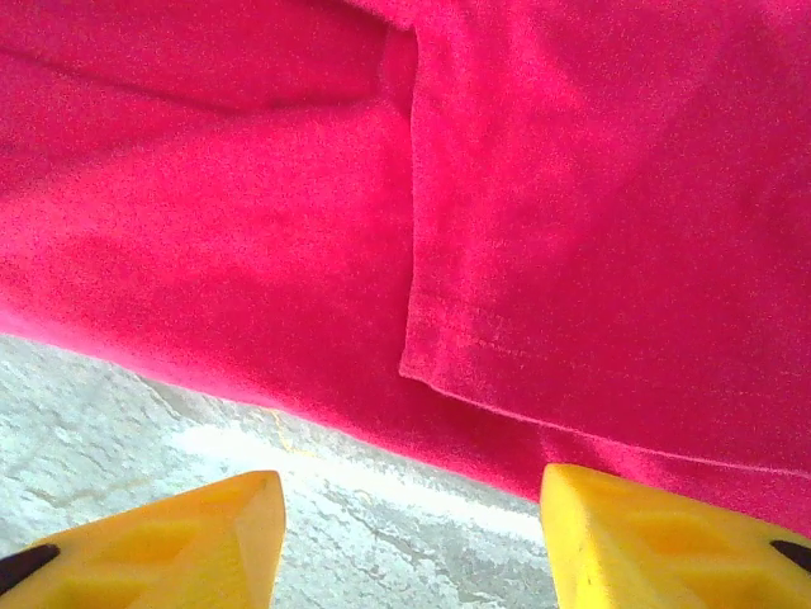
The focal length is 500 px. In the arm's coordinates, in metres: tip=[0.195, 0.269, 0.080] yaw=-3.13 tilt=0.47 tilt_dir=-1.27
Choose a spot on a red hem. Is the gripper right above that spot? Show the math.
Red hem: pixel (416, 360)
Where the gripper would land: (438, 423)
Offset right in the picture ≈ -0.006 m
Offset up in the picture ≈ 0.019 m
Picture right, in the arm's axes = (cos(yaw), sin(yaw)) = (cos(-3.13), sin(-3.13)) = (-1.000, -0.012)
Picture up, in the arm's axes = (-sin(yaw), cos(yaw)) = (0.012, -1.000)
Move = offset right × picture right + offset up × picture up = -0.006 × (-1.000, -0.012) + 0.019 × (0.012, -1.000) = (0.006, -0.019) m
Goal = tip + move = (0.195, 0.269) + (0.006, -0.019) = (0.201, 0.250) m
Length of the move = √(0.006² + (-0.019)²) = 0.01992 m
Lined up (within 0.02 m)? 0.01992 < 0.02, so yes
